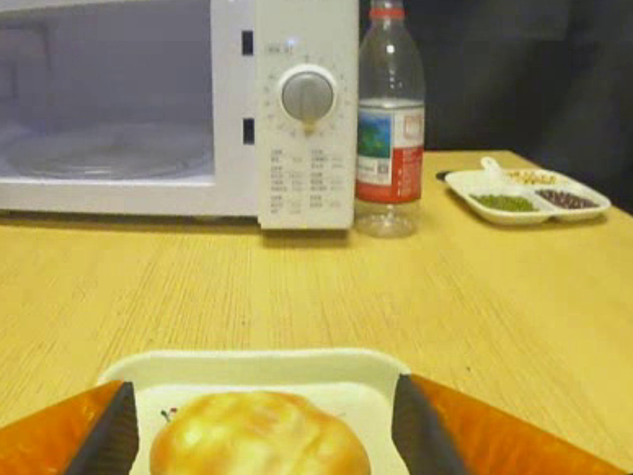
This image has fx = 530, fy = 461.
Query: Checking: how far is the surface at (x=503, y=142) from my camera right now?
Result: Approximately 79.0 cm
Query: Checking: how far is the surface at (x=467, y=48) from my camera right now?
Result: Approximately 72.4 cm
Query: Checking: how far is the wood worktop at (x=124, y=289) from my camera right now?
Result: Approximately 35.7 cm
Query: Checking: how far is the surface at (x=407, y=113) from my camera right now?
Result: Approximately 42.0 cm
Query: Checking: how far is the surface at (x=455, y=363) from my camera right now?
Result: Approximately 29.0 cm
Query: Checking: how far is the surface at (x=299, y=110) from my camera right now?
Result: Approximately 38.6 cm
